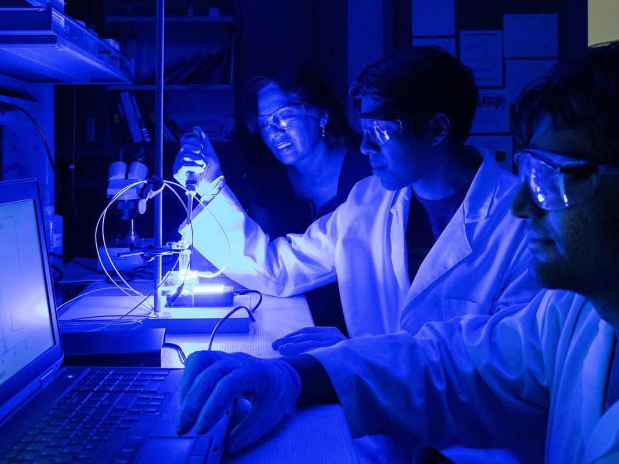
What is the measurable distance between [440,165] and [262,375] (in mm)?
1090

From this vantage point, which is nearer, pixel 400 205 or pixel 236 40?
pixel 400 205

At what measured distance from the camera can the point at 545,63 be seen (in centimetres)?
288

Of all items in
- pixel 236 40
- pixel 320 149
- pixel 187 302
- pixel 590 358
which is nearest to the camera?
pixel 590 358

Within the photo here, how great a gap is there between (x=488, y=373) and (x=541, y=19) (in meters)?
2.41

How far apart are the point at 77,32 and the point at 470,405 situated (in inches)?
50.3

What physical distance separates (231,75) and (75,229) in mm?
1111

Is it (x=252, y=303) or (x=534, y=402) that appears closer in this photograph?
(x=534, y=402)

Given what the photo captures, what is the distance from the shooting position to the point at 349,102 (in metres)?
2.90

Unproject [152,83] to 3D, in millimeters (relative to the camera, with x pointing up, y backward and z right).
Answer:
(760, -2894, -806)

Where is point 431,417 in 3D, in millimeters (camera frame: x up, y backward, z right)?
(-327, -995, 216)

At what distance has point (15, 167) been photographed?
6.30ft

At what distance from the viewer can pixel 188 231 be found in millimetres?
1580

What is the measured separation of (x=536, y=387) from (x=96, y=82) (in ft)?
5.47

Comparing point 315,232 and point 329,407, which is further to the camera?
point 315,232

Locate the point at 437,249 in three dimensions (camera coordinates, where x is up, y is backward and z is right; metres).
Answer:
(-0.05, -1.57, 0.36)

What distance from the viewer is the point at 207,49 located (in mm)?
3002

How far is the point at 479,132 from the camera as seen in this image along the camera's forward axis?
290cm

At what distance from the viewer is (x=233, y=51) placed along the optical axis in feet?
9.15

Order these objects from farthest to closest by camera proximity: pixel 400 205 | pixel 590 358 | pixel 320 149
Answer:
1. pixel 320 149
2. pixel 400 205
3. pixel 590 358

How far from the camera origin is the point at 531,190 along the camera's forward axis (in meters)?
0.86

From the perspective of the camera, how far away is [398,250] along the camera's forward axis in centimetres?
172

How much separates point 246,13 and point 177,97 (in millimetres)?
573
